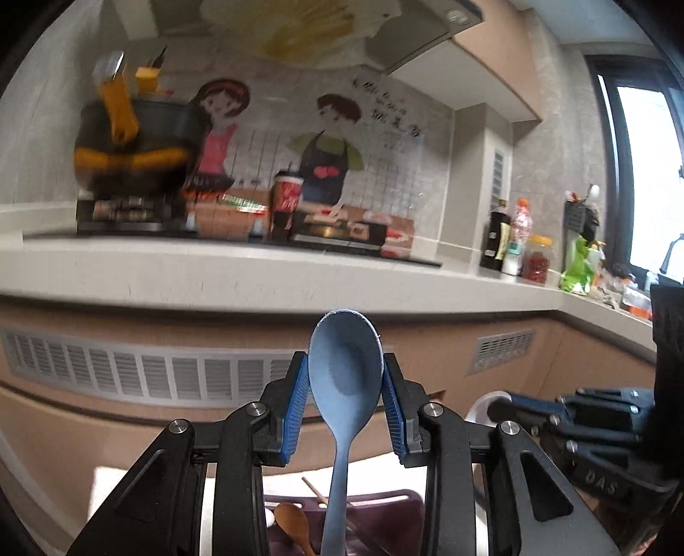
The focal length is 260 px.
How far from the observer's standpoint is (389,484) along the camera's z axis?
0.332m

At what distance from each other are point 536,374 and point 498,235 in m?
0.487

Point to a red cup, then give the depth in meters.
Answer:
(287, 199), 0.693 meters

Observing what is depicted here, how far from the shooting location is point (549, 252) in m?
0.714

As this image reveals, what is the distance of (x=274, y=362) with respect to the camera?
277 millimetres

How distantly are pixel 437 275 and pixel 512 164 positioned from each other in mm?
971

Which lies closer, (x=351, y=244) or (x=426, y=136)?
(x=351, y=244)

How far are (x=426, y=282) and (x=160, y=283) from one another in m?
0.279

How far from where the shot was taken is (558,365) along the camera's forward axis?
0.524m

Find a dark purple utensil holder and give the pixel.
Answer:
[385,526]

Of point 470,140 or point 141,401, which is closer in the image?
point 141,401

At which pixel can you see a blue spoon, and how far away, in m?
(344,385), 0.122 m

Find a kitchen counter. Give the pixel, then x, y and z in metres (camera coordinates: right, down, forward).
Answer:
[257, 270], at (-0.075, -0.017, 0.221)

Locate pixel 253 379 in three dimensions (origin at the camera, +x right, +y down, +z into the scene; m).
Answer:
(-0.100, 0.101, 0.272)

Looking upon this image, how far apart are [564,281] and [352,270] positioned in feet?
3.061

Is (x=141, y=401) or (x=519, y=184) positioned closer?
(x=141, y=401)

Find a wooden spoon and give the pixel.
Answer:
(293,524)

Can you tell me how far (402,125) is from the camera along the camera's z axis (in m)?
0.840

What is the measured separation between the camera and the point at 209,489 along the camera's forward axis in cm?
25.5

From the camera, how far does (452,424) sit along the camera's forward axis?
0.073 metres

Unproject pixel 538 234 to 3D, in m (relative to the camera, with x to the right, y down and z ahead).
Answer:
(0.744, -0.208, 0.781)

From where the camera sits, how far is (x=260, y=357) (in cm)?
26.9
